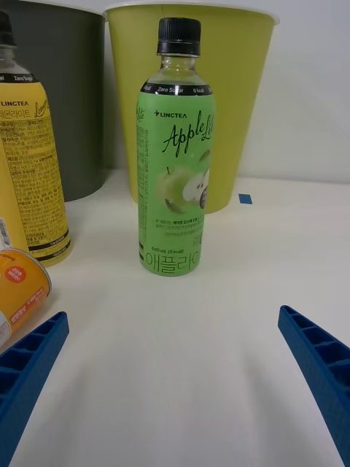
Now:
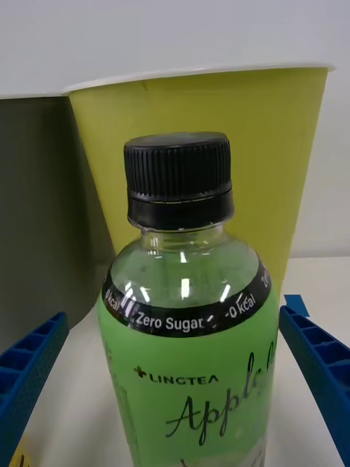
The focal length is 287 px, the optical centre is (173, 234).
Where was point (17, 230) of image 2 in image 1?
[62, 106]
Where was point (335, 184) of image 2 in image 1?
[286, 121]
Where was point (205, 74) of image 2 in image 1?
[196, 5]
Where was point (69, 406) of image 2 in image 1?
[88, 227]
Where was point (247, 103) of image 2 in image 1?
[218, 27]
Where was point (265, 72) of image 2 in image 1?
[229, 9]
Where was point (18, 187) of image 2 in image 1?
[67, 74]
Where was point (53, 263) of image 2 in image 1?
[80, 139]
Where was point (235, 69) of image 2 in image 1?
[212, 4]
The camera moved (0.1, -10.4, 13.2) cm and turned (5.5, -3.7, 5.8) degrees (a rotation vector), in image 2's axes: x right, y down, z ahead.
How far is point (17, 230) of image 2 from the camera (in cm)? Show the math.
In image 1: (62, 106)
Lens distortion: small
With the camera's turn undone = (62, 106) rotated by (-5.5, 3.7, -5.8) degrees = (76, 150)
Disparity in y = 150 − 230 = -80 px
Pixels from centre = 150 − 234 = -84 px
Depth = (focal length × move down − pixels from centre × move ahead) ÷ disparity = (287 × (-10.4) − (-84) × 13.2) ÷ (-80) = (-2984.8 − (-1108.8)) ÷ (-80) = -1876 ÷ (-80) = 23.4 cm
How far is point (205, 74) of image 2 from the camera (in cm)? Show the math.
In image 1: (196, 5)
Lens distortion: too large to triangulate
Estimated depth ≈ 14.0 cm
